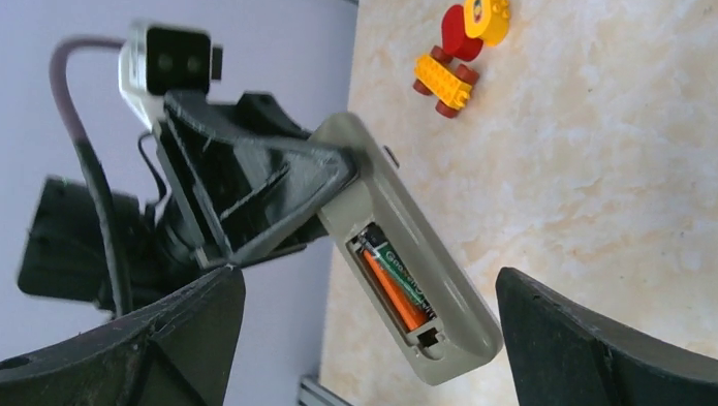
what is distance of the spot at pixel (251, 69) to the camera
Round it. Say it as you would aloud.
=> Seventy-seven centimetres
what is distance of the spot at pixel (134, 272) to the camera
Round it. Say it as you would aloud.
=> Thirty centimetres
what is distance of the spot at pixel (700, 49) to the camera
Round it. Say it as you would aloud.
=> Thirty-three centimetres
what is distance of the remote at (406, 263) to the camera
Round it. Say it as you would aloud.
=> Nineteen centimetres
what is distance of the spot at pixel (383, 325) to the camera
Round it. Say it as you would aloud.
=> Sixty-two centimetres
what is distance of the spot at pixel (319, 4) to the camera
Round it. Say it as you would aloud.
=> Eighty-five centimetres
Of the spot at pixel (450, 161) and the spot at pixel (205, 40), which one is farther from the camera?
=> The spot at pixel (450, 161)
